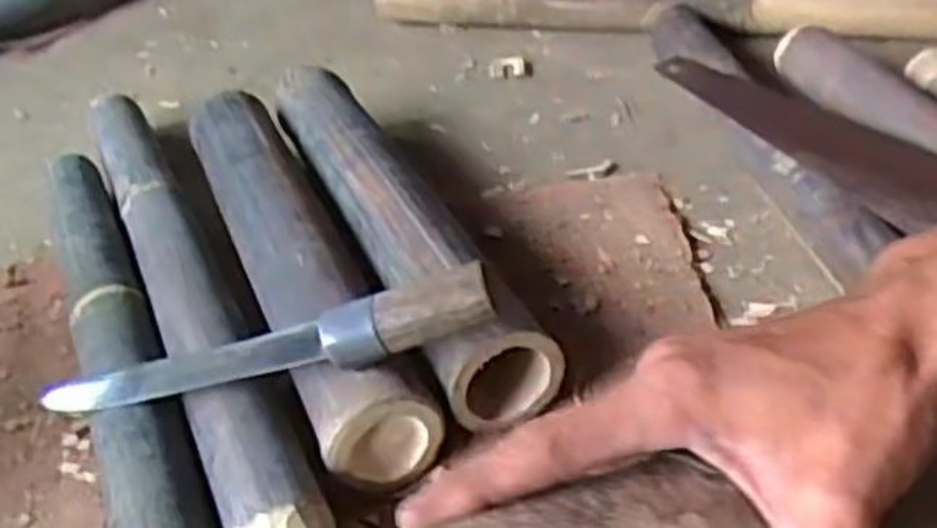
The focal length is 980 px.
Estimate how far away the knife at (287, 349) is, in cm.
62.5
